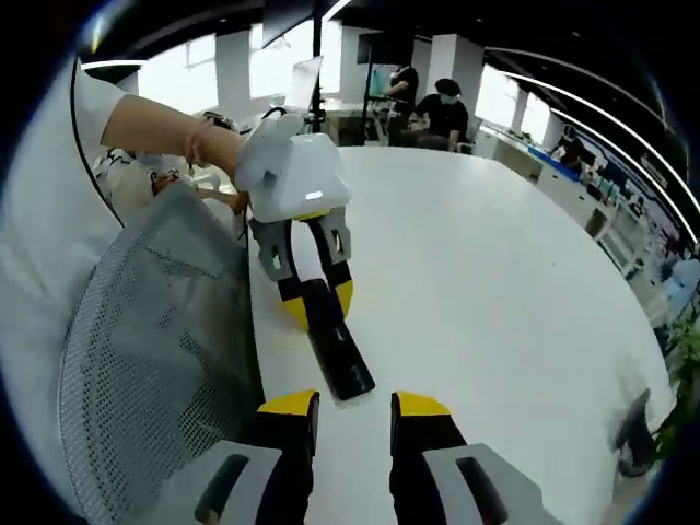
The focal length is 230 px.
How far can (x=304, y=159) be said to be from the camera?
129mm

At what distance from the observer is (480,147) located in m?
2.287

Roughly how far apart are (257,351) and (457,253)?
33.4cm

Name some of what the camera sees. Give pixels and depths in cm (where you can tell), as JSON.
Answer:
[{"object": "bare forearm", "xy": [153, 126]}, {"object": "remote control", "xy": [337, 341], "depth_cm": 22.6}, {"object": "counter", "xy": [492, 284], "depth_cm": 31.7}]

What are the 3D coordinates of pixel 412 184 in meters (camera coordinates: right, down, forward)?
(0.154, -0.238, 0.530)

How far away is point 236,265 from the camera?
31.1cm

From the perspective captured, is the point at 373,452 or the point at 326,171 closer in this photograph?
the point at 326,171

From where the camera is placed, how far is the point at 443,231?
1.312 ft

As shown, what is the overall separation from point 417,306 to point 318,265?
0.145m

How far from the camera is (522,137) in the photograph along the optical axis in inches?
111.30

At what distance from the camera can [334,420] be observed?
187mm

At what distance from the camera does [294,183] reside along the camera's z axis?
0.429ft

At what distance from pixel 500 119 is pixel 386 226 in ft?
15.275

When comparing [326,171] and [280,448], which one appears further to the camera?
[326,171]

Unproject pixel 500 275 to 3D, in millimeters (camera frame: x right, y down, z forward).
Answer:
(252, -7, 332)

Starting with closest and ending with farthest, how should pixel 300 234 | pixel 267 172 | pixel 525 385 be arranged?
pixel 267 172
pixel 525 385
pixel 300 234

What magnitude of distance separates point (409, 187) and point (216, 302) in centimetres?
47.4

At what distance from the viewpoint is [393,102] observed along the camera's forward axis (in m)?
1.745
